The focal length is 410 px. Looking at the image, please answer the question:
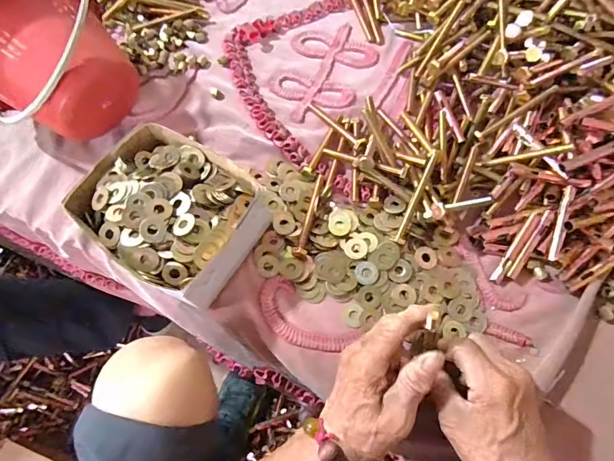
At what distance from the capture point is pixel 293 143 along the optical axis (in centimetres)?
50.5

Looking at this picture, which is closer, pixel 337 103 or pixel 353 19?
pixel 337 103

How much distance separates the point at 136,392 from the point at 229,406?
0.422 m

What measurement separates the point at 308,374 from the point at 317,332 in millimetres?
43

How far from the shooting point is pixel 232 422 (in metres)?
0.707

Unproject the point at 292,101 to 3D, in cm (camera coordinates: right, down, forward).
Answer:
(-2.0, -17.3, 55.2)

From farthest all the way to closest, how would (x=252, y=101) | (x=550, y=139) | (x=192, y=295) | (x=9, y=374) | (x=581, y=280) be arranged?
(x=9, y=374)
(x=252, y=101)
(x=550, y=139)
(x=581, y=280)
(x=192, y=295)

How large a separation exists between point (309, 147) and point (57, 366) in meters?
0.690

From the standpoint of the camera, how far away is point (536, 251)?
0.439 metres

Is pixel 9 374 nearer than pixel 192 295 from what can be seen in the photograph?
No

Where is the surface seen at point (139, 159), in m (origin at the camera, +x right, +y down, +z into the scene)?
(-0.186, -0.079, 0.460)

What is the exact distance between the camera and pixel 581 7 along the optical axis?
50.7 cm

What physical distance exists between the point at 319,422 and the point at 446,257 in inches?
8.55

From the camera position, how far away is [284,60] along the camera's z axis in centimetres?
58.2

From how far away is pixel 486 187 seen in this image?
0.484m

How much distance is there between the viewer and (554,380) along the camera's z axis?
1.304 ft

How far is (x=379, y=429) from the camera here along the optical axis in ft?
1.093

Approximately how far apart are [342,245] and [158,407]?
0.237 meters

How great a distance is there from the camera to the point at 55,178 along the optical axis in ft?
1.668

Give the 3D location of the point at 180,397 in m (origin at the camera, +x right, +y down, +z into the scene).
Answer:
(-0.111, 0.145, 0.361)

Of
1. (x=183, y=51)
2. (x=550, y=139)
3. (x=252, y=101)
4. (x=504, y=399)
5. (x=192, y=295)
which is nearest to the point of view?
(x=504, y=399)

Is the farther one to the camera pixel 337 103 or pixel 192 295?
pixel 337 103

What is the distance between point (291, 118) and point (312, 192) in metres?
0.121
